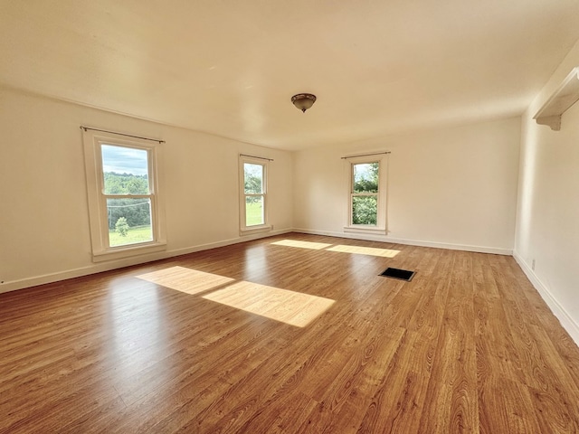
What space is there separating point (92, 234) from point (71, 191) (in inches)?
25.7

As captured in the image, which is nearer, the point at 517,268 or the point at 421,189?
the point at 517,268

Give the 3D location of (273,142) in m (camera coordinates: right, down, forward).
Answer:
(-0.38, -1.77, 5.94)

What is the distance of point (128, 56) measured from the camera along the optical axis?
2.26 metres

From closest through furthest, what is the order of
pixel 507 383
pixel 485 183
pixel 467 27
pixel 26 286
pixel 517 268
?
pixel 507 383, pixel 467 27, pixel 26 286, pixel 517 268, pixel 485 183

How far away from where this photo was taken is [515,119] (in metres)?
4.28

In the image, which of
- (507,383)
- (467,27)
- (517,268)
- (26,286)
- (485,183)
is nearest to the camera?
(507,383)

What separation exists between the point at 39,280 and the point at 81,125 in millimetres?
2129

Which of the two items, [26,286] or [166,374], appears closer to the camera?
[166,374]

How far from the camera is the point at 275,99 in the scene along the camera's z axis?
326 centimetres

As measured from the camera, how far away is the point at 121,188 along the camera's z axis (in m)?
3.93

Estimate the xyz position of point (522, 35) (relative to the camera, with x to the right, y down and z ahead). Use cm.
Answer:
(186, -145, 200)

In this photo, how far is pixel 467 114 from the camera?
160 inches

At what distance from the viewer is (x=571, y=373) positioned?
60.7 inches

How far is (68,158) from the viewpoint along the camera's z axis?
3373 millimetres

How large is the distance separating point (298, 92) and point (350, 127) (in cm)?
196

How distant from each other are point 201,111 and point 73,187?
2.04 m

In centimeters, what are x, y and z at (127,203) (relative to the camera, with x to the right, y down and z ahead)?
(-259, -21, 400)

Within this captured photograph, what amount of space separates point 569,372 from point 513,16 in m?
2.40

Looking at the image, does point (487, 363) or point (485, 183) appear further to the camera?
point (485, 183)

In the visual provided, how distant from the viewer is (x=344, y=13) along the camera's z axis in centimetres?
174

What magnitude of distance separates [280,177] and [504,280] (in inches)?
202

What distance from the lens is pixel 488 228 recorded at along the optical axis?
458 centimetres
